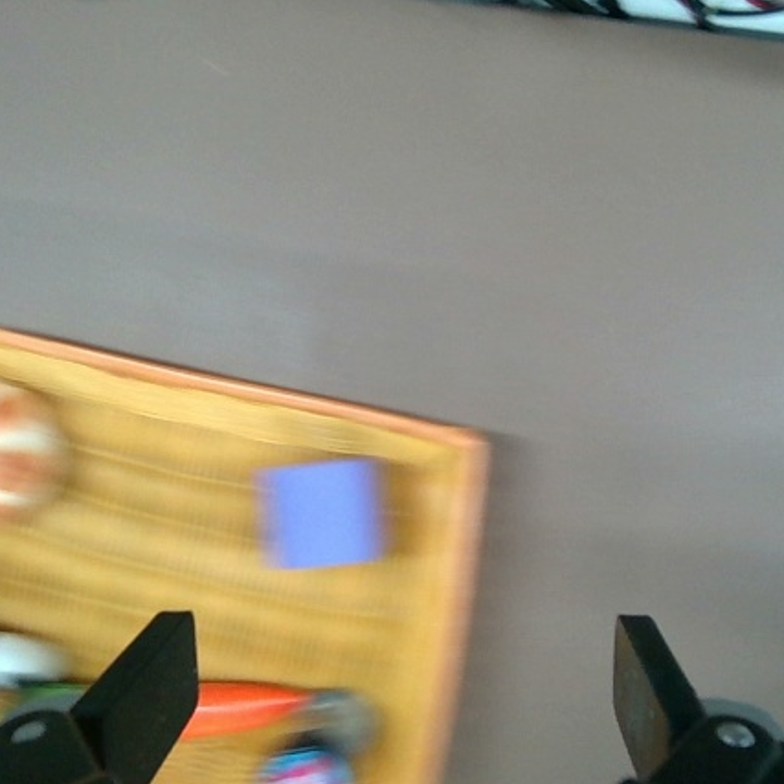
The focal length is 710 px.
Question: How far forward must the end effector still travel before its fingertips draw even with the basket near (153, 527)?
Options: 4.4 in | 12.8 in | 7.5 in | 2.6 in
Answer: 12.8 in

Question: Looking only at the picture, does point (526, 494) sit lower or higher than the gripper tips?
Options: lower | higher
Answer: higher

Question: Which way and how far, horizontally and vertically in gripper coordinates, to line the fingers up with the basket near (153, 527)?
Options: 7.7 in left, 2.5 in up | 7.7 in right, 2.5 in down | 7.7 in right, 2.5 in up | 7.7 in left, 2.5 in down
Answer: 7.7 in left, 2.5 in down

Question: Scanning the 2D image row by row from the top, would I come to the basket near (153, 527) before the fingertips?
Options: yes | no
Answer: yes

